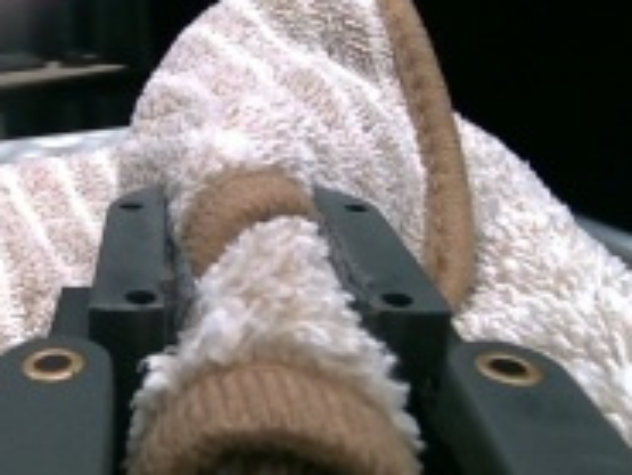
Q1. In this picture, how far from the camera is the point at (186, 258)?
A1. About 9.6 cm.

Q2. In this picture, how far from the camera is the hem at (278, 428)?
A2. About 6.8 cm.

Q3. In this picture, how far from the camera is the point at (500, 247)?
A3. About 15.1 cm.

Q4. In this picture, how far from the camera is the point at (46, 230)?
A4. About 15.5 cm.

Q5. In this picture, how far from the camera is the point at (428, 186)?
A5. About 15.5 cm.

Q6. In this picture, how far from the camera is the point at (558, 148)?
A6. About 117.4 cm.

